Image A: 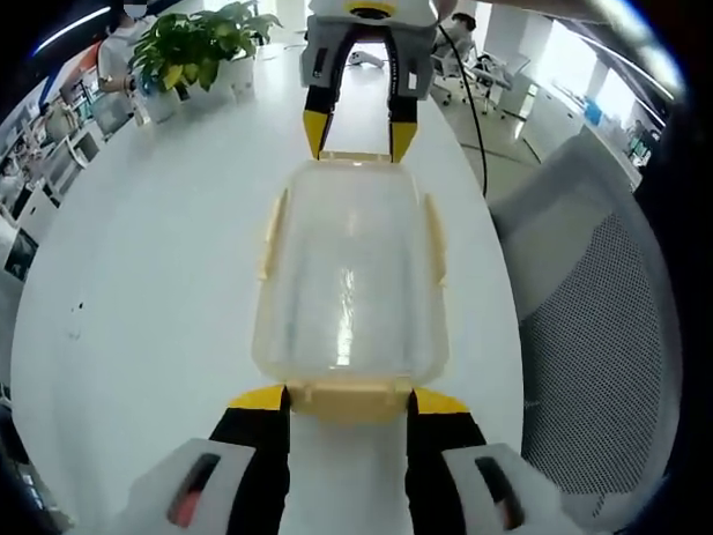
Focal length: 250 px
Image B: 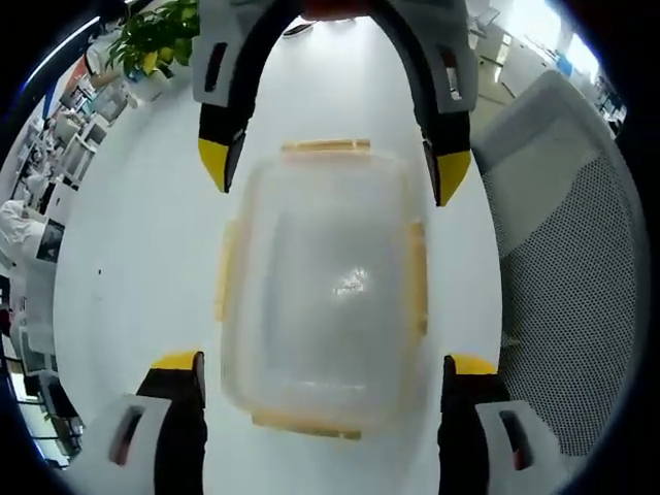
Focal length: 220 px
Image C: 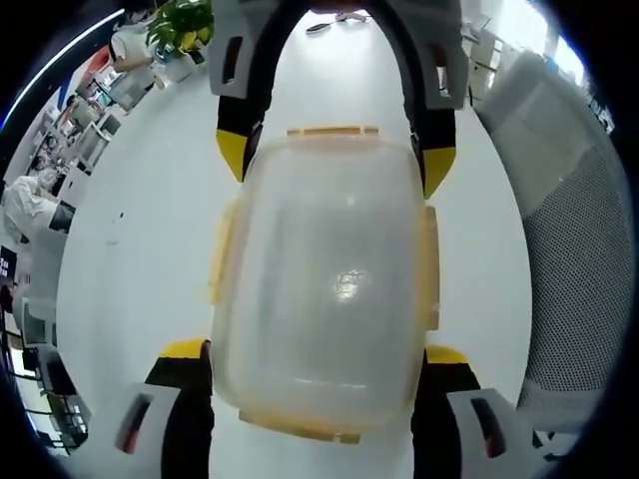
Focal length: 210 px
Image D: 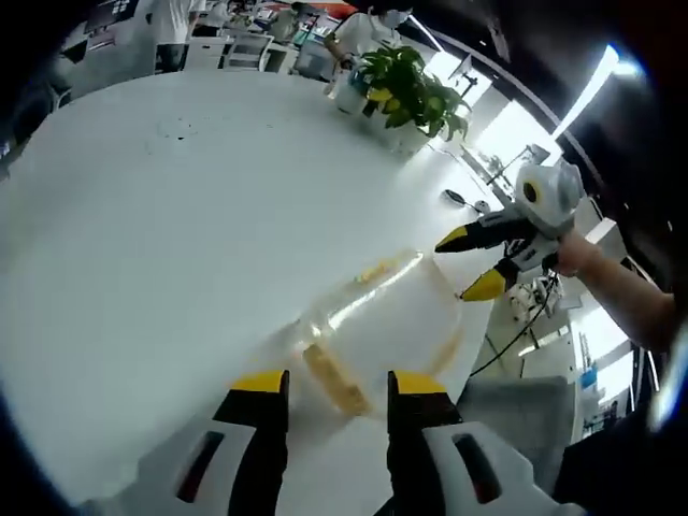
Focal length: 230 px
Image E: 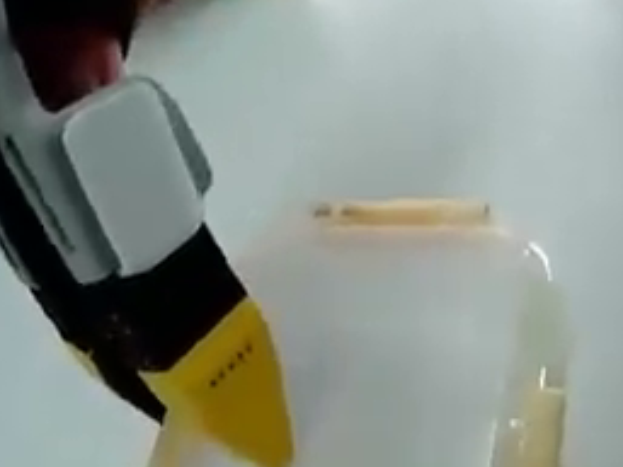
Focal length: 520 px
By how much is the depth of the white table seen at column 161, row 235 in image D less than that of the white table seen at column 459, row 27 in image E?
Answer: 16.6 centimeters.
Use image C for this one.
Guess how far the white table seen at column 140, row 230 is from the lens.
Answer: 23.6 centimeters.
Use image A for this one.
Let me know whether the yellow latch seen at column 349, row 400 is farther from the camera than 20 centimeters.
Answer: No.
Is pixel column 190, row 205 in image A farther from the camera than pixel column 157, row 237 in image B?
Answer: Yes.
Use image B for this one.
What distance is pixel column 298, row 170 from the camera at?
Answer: 22.0 centimeters.
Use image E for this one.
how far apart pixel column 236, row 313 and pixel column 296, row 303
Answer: 15.5 centimeters.
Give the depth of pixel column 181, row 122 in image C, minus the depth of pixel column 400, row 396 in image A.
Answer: 20.9 centimeters.
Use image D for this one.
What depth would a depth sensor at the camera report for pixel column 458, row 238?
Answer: 25.4 centimeters.
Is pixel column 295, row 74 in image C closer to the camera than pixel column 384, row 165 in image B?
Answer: No.
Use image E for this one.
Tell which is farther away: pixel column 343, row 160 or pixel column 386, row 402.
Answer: Pixel column 343, row 160.
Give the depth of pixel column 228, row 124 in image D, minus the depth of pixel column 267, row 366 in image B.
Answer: 17.5 centimeters.
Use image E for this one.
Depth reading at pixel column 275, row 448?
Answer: 12.2 centimeters.
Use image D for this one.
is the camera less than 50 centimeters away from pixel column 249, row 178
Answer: Yes.
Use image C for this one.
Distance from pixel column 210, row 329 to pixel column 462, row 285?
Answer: 23.3 centimeters.
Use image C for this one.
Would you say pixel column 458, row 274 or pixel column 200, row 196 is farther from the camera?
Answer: Pixel column 200, row 196.
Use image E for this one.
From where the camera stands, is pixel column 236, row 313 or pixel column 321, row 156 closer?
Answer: Pixel column 236, row 313.
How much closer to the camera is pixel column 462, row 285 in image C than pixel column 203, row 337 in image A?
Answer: 4.7 centimeters.
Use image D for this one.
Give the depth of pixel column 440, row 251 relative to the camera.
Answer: 27.1 centimeters.
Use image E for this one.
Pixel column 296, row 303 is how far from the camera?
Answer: 25.9 centimeters.
